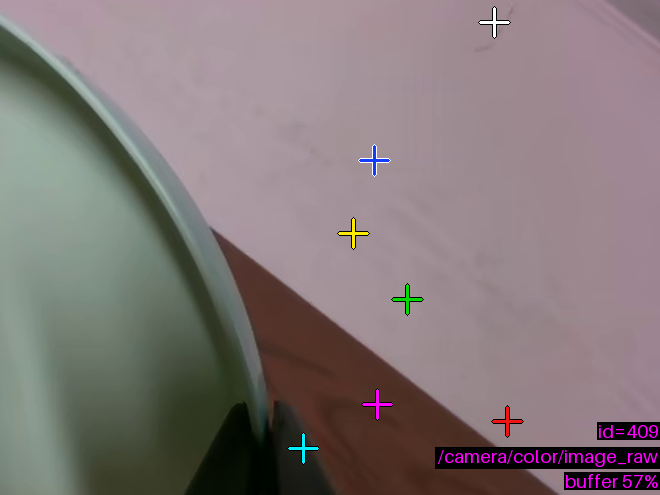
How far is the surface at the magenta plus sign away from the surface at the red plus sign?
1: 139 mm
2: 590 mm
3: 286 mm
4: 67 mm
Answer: 1
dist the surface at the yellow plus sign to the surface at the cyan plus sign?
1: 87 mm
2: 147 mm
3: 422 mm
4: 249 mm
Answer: 3
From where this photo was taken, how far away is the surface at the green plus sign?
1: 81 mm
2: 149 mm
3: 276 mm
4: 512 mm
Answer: 4
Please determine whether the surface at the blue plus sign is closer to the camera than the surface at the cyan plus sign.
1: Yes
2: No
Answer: 2
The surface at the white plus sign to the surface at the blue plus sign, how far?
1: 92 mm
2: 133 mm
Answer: 2
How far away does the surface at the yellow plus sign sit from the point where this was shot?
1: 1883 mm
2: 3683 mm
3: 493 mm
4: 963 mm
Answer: 3
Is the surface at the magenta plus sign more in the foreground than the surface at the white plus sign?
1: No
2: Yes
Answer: 1
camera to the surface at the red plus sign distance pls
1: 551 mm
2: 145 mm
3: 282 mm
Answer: 1
